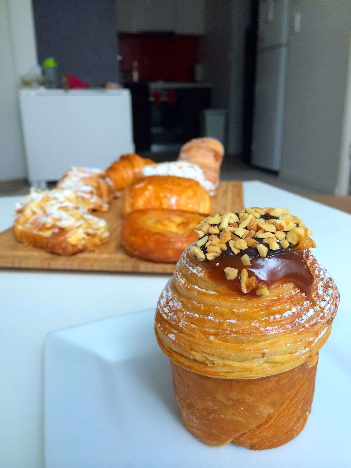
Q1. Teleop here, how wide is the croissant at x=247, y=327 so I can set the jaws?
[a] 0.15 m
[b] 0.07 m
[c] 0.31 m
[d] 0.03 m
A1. b

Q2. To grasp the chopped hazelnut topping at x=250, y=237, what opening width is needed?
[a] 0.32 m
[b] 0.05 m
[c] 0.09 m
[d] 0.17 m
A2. b

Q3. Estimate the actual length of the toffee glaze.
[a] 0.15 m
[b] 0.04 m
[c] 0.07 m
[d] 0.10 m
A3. b

